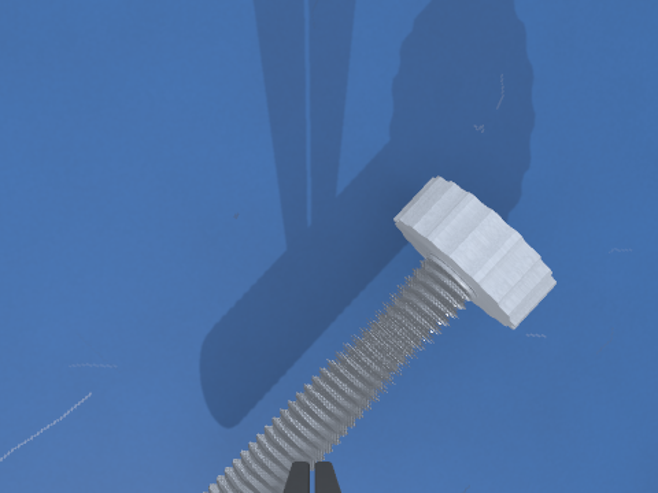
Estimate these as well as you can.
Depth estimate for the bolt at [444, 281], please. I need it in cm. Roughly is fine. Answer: approx. 11 cm
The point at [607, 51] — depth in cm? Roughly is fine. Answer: approx. 13 cm
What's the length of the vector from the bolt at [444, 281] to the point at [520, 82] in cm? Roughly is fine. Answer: approx. 4 cm
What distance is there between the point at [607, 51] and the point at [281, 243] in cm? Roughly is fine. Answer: approx. 6 cm
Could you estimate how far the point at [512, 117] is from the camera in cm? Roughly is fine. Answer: approx. 13 cm
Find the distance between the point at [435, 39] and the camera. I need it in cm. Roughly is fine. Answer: approx. 12 cm
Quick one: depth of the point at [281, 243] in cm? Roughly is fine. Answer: approx. 12 cm
